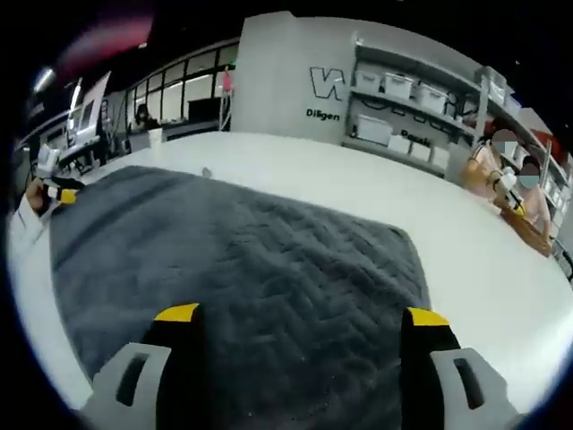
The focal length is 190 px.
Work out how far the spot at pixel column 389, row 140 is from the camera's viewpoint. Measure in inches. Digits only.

71.0

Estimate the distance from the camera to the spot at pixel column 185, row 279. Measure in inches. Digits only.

5.3

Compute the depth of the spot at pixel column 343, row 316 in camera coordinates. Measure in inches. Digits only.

5.0

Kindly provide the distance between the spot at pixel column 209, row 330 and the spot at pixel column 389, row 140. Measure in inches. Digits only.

89.0

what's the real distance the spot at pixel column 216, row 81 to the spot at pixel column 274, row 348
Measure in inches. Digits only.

170.6

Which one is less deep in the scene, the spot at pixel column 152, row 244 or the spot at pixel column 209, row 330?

spot at pixel column 209, row 330

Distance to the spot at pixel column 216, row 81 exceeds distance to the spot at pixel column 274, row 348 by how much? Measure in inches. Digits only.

106.6

